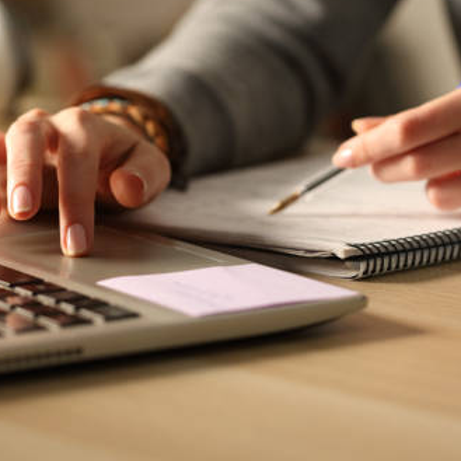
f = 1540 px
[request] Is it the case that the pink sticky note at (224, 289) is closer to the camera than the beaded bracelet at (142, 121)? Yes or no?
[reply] Yes
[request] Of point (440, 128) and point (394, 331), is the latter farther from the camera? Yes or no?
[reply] No
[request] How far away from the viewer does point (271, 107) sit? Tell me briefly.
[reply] It's roughly 0.743m from the lens.
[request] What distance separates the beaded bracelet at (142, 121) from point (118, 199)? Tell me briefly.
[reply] About 0.105m.
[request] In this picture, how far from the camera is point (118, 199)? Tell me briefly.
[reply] About 0.558m from the camera.
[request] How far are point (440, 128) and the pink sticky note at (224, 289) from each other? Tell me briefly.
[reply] ~0.131m
